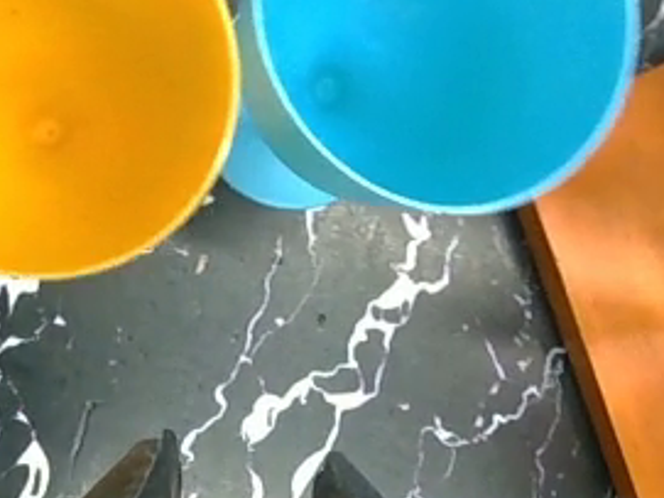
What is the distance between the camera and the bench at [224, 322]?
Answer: Around 0.361m.
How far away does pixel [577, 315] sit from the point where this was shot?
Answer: Around 0.374m.
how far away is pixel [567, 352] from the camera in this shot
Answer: Around 0.391m.
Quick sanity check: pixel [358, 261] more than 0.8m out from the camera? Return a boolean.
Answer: False
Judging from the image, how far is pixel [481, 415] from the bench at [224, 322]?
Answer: Around 0.111m.
